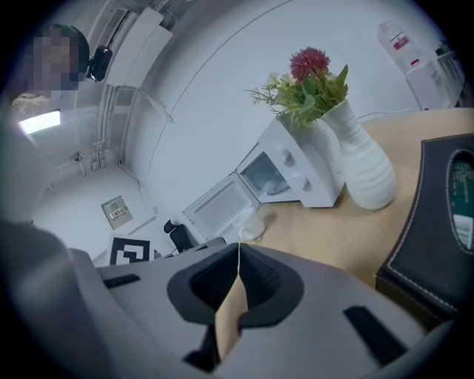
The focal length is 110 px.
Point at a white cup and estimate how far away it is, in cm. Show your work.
Location: (250, 226)
Edge pixels: (239, 232), (259, 218)
Size in the image = sqrt((259 - 239)^2 + (232 - 218)^2) = 24 px
Real size: about 8.5 cm
Depth = focal length * real size / size in the image = 110 * 8.5 / 24 = 39.0 cm
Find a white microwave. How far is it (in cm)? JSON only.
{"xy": [285, 167], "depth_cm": 27.4}
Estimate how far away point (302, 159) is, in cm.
21.7
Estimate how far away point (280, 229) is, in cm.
33.4
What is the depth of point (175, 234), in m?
1.839
